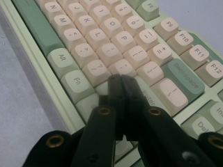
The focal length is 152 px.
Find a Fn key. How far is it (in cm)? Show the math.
Position in the image: (76, 83)
Endpoints: (69, 72), (84, 97)
Size in pixels = sqrt((84 - 69)**2 + (97 - 72)**2) = 29 px
True size ~ 2.2 cm
Distance = focal length * true size / size in pixels = 152 * 2.2 / 29 = 11.5 cm
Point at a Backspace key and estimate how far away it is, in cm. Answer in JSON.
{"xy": [185, 80], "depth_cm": 11.9}
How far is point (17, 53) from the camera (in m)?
0.14
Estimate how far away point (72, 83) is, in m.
0.11
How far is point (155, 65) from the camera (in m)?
0.12
